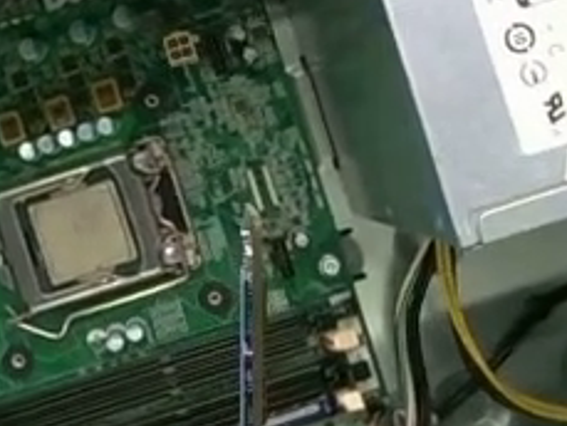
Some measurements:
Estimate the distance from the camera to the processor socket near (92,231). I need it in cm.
About 35.1 cm

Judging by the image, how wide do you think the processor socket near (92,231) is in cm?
About 6.6 cm

